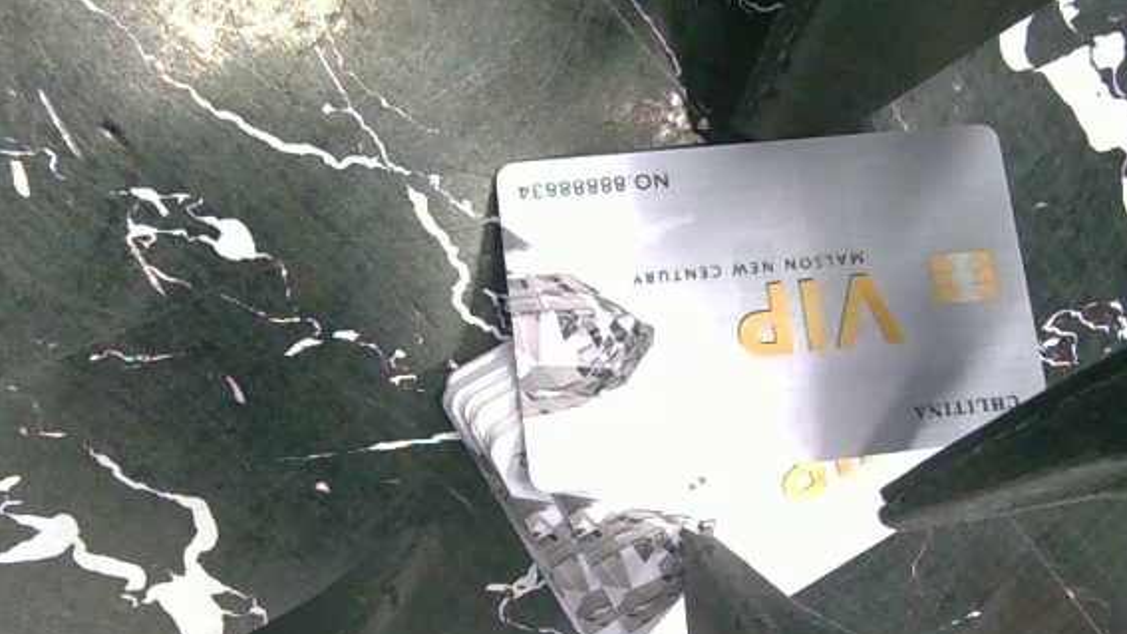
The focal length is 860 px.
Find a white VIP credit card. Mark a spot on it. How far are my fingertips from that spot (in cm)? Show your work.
Where the fingertips would meet: at (557, 550), depth ≈ 14.9 cm
White VIP credit card: at (770, 305), depth ≈ 13.9 cm
Ahead = object depth − fingertip depth = 13.9 − 14.9 = -1.0 cm
Right of the fingertips ≈ 3.5 cm
Down from the fingertips ≈ -4.1 cm
Distance = √(ahead² + right² + down²) = √((-1.0)² + 3.5² + (-4.1)²) = 5.5 cm
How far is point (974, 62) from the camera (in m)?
0.160
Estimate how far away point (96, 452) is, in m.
0.135
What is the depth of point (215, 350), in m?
0.136
